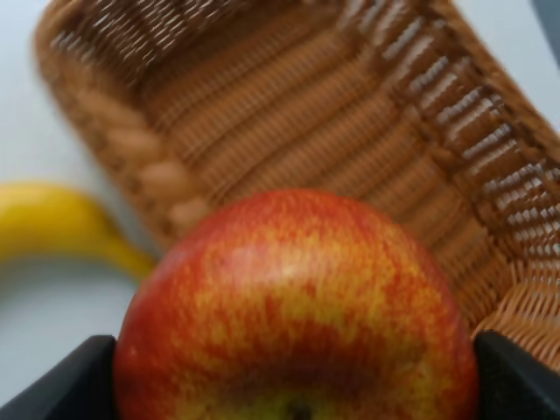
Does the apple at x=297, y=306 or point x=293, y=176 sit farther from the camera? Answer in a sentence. Between the apple at x=297, y=306 and point x=293, y=176, the greater distance from the camera belongs to point x=293, y=176.
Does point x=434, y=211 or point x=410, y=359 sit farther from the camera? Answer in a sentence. Between point x=434, y=211 and point x=410, y=359, the greater distance from the camera belongs to point x=434, y=211.
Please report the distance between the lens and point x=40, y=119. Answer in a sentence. From where the picture was taken, point x=40, y=119 is about 288 mm away.
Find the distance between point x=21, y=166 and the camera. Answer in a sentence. Relative to the camera, point x=21, y=166 sits at a depth of 284 mm.
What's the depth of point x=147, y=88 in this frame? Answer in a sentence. Point x=147, y=88 lies at roughly 296 mm from the camera.
